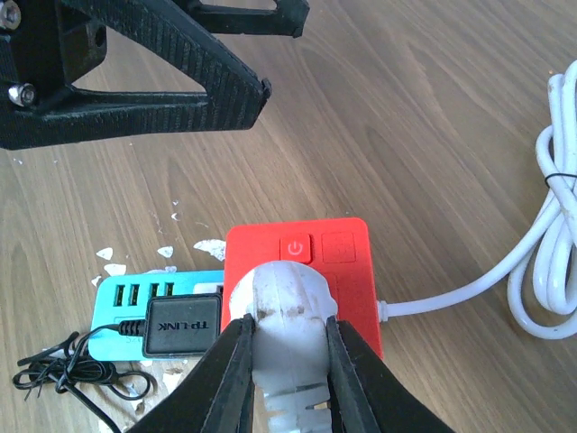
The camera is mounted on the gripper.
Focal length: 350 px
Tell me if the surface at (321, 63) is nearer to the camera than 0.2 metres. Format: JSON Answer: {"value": false}
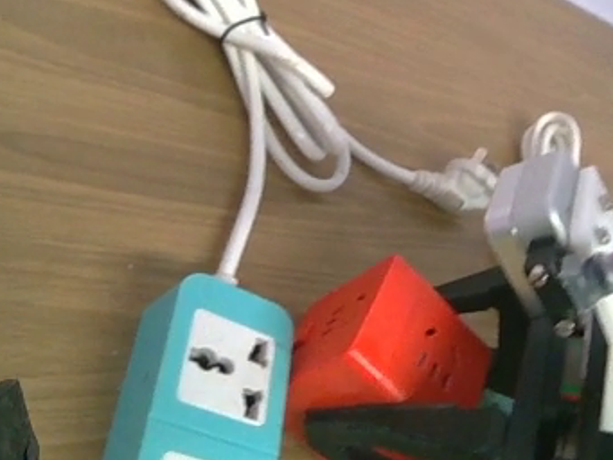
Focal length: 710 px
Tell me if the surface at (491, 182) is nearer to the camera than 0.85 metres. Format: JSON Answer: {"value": true}
